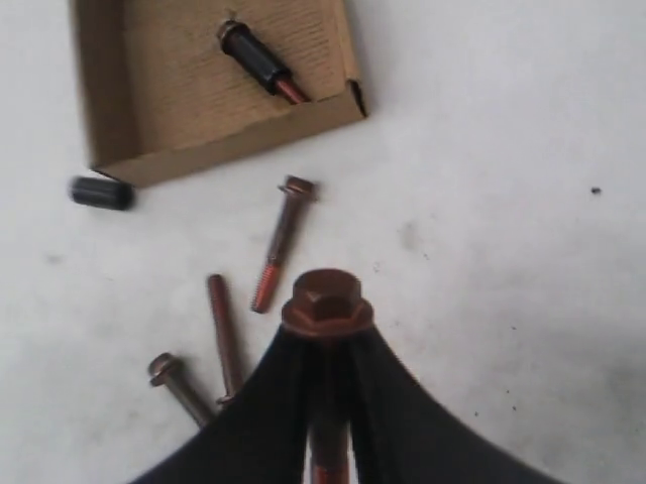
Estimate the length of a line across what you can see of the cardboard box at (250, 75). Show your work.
Real size ≈ 14.8 cm
Endpoints: (83, 97), (357, 62)
Size in the image = sqrt((357 - 83)^2 + (97 - 62)^2) = 276 px
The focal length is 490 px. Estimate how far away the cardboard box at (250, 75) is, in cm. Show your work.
Distance = focal length * real size / size in the image = 490 * 14.8 / 276 = 26.3 cm
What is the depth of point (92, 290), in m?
0.278
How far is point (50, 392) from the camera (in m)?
0.275
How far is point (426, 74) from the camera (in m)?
0.242
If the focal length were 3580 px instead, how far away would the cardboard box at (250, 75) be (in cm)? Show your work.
Distance = focal length * real size / size in the image = 3580 * 14.8 / 276 = 192.0 cm
